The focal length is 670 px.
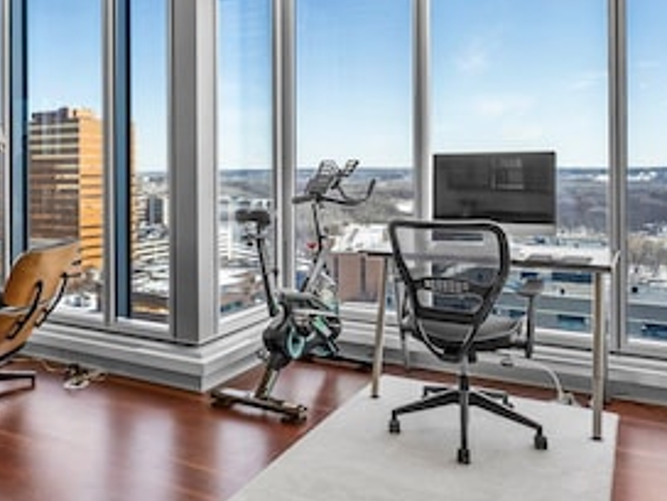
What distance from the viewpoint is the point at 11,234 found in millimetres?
4860

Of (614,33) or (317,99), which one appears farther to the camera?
(317,99)

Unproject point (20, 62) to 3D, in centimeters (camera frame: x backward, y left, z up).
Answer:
(-463, 231, 138)

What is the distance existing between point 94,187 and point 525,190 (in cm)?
275

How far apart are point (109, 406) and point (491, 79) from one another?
115 inches

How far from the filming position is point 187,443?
10.5 feet

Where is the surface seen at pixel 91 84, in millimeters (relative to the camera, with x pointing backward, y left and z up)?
(-4360, 1657, 1135)

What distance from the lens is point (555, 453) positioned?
124 inches

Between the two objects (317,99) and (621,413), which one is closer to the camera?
(621,413)

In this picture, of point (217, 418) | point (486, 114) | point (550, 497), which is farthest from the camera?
point (486, 114)

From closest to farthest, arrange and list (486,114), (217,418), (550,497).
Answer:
(550,497) < (217,418) < (486,114)

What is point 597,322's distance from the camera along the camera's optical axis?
3408mm

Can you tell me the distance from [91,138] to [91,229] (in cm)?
62

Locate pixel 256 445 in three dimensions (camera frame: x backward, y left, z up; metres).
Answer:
(-3.18, 0.37, -0.87)

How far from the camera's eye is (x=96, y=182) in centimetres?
442

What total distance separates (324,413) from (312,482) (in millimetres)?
764

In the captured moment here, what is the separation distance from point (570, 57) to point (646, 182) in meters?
0.81

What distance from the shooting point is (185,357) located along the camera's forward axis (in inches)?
155

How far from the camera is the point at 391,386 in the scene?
3965 millimetres

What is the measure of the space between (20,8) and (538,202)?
12.4 ft

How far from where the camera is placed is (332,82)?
463cm

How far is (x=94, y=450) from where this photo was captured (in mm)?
3085

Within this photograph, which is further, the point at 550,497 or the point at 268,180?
the point at 268,180
